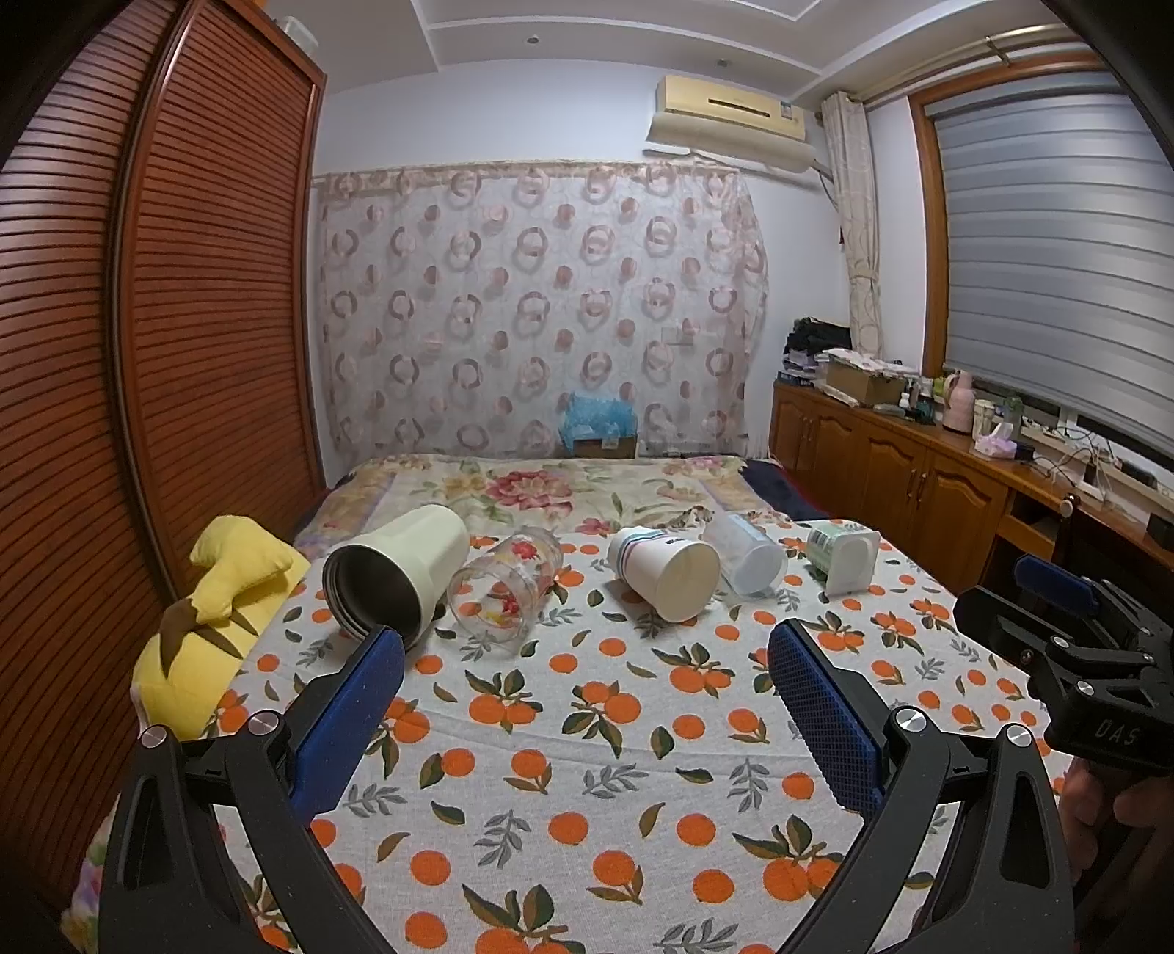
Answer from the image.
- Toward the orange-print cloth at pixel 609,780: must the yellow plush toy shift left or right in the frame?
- right
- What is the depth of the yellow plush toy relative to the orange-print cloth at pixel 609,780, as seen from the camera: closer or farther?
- farther
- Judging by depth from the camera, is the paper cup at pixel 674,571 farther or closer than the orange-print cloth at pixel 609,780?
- farther
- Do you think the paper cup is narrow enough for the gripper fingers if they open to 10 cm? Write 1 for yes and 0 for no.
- 1
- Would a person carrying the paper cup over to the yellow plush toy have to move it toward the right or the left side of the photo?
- left
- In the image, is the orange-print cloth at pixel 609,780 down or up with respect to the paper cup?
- down
